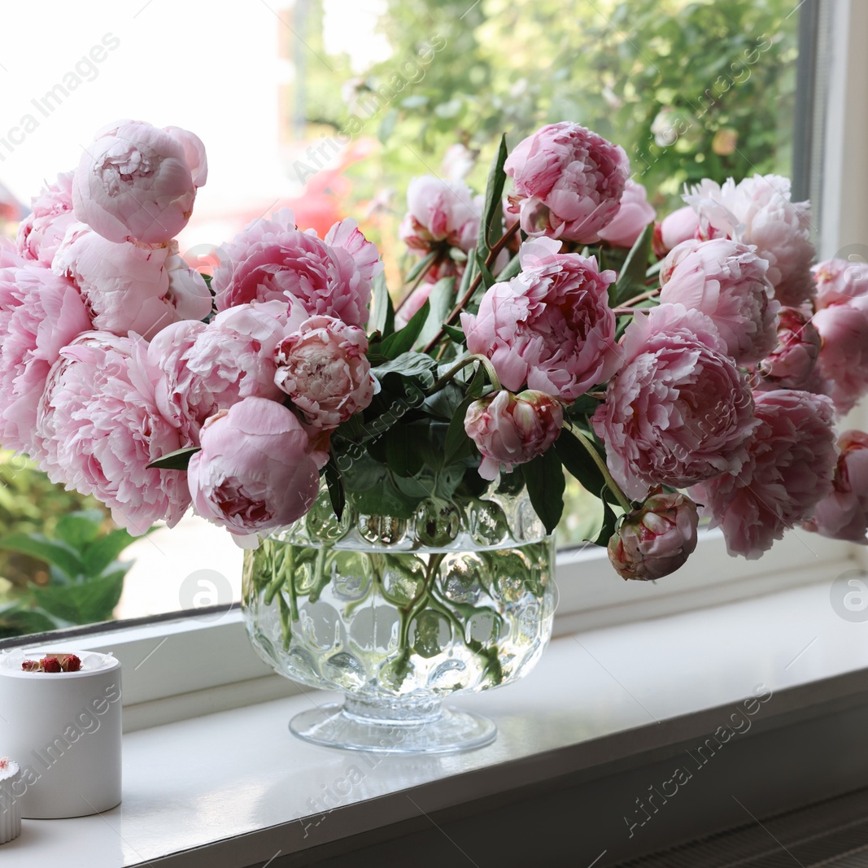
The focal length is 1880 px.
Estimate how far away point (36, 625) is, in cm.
140.2
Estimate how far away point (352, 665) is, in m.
1.25
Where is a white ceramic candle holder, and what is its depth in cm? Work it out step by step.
Location: (58, 731)
Endpoints: (30, 651), (87, 813)
Size in the image = sqrt((87 - 30)^2 + (813 - 651)^2) = 172 px
Real size ≈ 10.8 cm
Distance from the camera = focal length * real size / size in the image = 1880 * 10.8 / 172 = 118.0 cm
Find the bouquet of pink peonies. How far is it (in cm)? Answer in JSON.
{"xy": [441, 368], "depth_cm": 111.6}
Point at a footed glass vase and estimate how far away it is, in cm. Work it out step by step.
Location: (402, 616)
Endpoints: (256, 650), (553, 582)
Size in the image = sqrt((553 - 256)^2 + (650 - 582)^2) = 305 px
Real size ≈ 20.2 cm
Distance from the camera = focal length * real size / size in the image = 1880 * 20.2 / 305 = 124.5 cm
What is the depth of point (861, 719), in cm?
164.4
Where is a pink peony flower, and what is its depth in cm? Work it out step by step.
Location: (112, 431)
Endpoints: (76, 340), (148, 527)
Size in the image = sqrt((148 - 76)^2 + (527 - 340)^2) = 200 px
Real size ≈ 11.1 cm
Distance from the camera = focal length * real size / size in the image = 1880 * 11.1 / 200 = 104.3 cm
